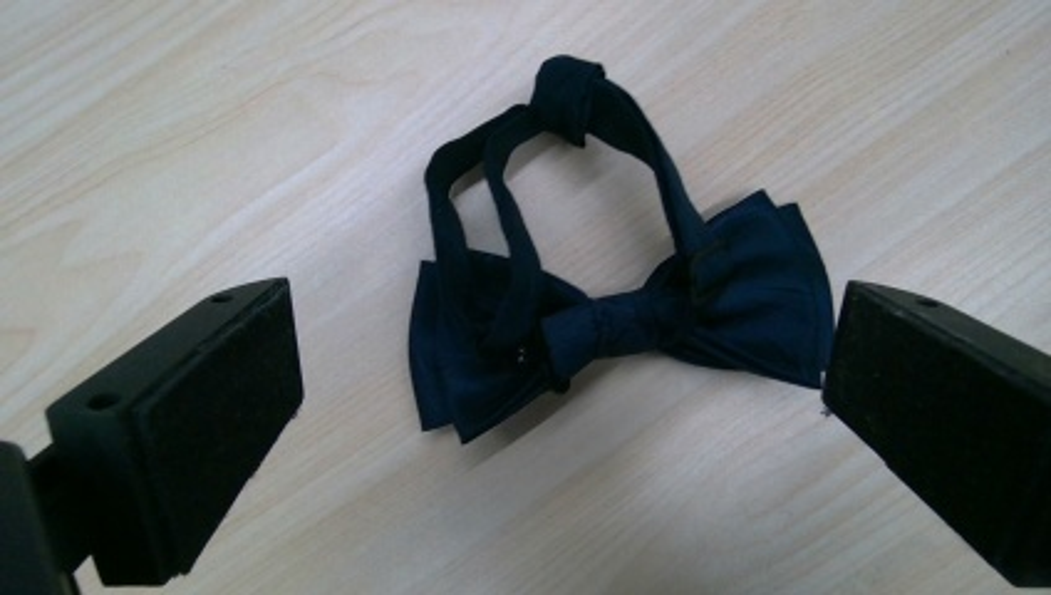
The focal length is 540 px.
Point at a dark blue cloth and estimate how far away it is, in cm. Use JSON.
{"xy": [727, 308], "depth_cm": 14.5}
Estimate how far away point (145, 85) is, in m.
0.175
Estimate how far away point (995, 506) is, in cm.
6.5
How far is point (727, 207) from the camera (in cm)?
15.9
